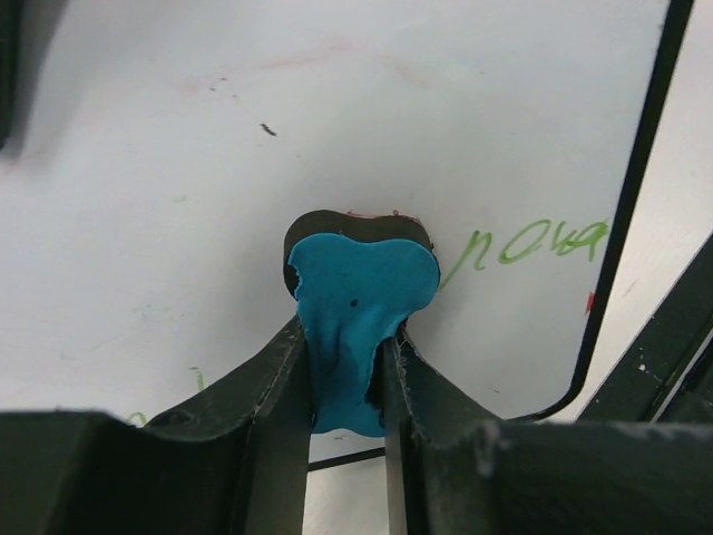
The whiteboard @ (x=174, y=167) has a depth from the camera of 11.4 cm.
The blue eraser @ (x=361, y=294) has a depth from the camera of 11.8 cm.
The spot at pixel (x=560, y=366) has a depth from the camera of 18.4 cm.
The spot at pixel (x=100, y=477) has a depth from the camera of 3.5 cm.
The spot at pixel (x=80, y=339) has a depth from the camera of 13.6 cm.
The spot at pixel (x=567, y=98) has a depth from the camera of 12.2 cm.
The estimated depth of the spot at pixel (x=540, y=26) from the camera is 11.1 cm.
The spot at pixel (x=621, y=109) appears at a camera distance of 12.5 cm.
